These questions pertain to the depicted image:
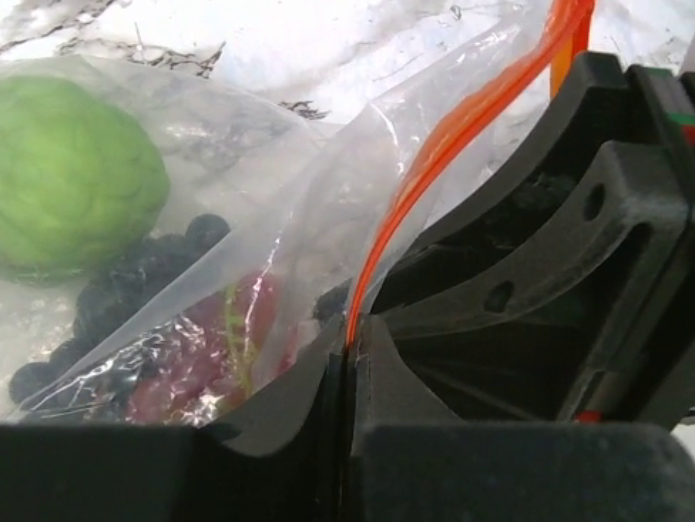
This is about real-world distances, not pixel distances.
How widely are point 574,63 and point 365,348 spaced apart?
0.294ft

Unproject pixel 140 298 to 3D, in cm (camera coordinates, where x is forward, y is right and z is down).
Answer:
(23.1, -8.4, 1.5)

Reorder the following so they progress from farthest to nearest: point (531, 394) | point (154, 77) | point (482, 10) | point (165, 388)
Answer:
point (482, 10) → point (154, 77) → point (165, 388) → point (531, 394)

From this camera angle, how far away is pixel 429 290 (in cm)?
17.5

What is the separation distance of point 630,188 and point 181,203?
199mm

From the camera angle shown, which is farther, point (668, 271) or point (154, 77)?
point (154, 77)

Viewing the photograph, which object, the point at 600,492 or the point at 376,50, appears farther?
the point at 376,50

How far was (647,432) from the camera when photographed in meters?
0.033

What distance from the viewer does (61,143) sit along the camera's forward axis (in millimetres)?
186

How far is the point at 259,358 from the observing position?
0.226 m

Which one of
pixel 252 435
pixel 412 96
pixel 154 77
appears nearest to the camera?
pixel 252 435

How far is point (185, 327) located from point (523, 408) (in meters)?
0.139

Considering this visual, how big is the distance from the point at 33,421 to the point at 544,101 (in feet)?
0.956

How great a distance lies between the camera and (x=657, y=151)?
0.105 meters

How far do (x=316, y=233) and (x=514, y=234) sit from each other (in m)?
0.108

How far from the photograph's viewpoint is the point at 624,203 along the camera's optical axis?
0.316 ft

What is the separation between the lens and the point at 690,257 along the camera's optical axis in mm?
100

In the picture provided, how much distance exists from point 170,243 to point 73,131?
63 mm

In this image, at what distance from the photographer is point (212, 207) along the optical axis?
0.836ft

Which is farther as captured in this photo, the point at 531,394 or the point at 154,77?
the point at 154,77

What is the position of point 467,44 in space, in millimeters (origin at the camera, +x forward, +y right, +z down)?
(298, 65, -117)

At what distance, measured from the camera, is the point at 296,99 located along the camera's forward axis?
274 mm

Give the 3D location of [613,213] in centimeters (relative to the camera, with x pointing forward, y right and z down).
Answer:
(9.9, 4.9, -0.9)
